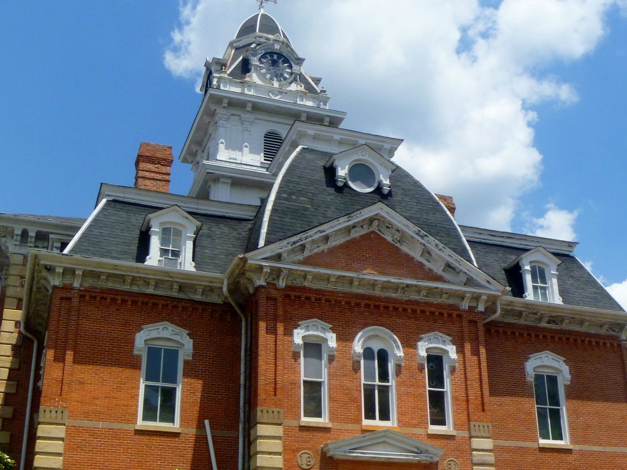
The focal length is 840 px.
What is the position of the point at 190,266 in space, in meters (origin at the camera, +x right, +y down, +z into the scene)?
(-3.16, 0.82, 21.66)

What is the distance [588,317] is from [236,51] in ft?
65.1

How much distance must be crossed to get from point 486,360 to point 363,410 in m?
4.22

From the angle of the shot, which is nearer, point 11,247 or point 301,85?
point 11,247

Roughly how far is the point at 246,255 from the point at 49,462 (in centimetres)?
625

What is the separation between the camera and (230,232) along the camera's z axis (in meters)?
23.4

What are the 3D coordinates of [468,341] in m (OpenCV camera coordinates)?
(3.99, 2.73, 21.52)

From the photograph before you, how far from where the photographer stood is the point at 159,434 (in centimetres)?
1980

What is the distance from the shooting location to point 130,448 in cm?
1943

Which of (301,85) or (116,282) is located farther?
(301,85)

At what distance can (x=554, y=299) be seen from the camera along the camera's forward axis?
24322 mm

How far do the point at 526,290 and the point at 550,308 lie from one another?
2.98 feet

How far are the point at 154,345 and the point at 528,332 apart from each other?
1047cm

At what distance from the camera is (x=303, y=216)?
22.0 metres

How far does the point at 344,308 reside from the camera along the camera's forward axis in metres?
20.8

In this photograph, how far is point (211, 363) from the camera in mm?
20988

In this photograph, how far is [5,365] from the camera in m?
23.2

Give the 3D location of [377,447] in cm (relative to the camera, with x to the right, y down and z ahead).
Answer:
(149, 491, 1939)

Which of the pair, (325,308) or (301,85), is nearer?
(325,308)

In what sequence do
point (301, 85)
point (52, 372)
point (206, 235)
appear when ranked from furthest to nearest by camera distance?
point (301, 85) > point (206, 235) > point (52, 372)

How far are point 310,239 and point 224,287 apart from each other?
2486 millimetres

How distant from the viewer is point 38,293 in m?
21.2

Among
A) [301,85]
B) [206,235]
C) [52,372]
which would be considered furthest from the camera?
[301,85]
